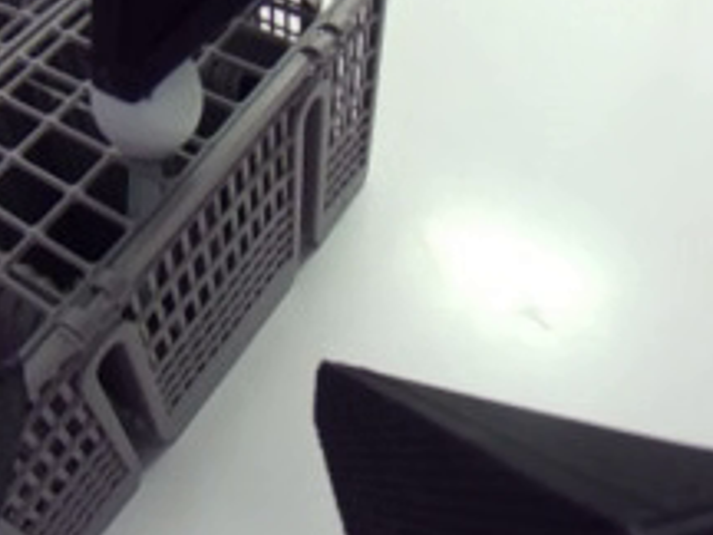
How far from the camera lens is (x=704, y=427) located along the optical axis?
0.28m

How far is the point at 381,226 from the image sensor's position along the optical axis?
31.7 cm

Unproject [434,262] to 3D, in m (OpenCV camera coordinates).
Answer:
(0.032, -0.002, 0.308)

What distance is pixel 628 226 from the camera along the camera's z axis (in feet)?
1.07

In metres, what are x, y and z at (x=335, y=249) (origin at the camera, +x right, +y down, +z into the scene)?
(-0.009, -0.007, 0.308)

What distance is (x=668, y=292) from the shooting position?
309 mm

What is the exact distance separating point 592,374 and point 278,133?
161 millimetres

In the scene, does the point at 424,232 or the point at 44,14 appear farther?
the point at 424,232

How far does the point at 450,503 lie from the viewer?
75 mm

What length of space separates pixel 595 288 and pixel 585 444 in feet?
0.82

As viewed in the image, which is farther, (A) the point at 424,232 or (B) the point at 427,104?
(B) the point at 427,104

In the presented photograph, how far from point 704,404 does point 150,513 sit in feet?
0.72

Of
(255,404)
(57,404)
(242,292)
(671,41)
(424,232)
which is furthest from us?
(671,41)

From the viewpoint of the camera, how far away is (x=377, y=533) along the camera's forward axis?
3.70 inches

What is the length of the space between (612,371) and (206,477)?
16.1 cm

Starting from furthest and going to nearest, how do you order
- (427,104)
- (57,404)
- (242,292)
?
(427,104), (242,292), (57,404)

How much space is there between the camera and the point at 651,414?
278mm

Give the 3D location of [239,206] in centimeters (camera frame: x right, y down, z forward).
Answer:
(-3.3, -1.7, 20.8)

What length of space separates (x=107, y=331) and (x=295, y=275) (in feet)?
0.43

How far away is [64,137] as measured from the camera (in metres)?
0.18

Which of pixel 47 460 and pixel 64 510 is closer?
pixel 47 460

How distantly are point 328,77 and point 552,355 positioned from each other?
14.3 cm

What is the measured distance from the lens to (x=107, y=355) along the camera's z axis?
177 mm
